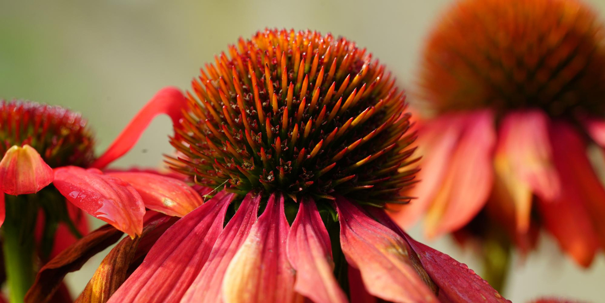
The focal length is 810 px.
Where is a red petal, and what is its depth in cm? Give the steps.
Position in the image: (575, 197)
Edge pixels: (565, 123), (584, 265)
Span in pixels = √((584 − 565)² + (265 − 123)²) = 143 px
Real span ≈ 2.7 cm
Distance = focal length × real span / span in pixels = 810 × 2.7 / 143 = 15.3 cm
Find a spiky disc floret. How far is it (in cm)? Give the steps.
Position in the image: (296, 120)
Edge pixels: (185, 115), (412, 135)
Span in pixels = √((412 − 185)² + (135 − 115)²) = 228 px
Real span ≈ 3.1 cm
Distance = focal length × real span / span in pixels = 810 × 3.1 / 228 = 11.0 cm
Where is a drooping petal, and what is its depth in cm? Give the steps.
Position in the image: (465, 178)
Edge pixels: (441, 233), (490, 112)
Span in pixels = √((490 − 441)² + (233 − 112)²) = 131 px
Real span ≈ 2.5 cm
Distance = focal length × real span / span in pixels = 810 × 2.5 / 131 = 15.5 cm
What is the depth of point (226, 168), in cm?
10.7
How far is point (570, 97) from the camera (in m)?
0.17
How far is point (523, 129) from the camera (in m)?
0.16
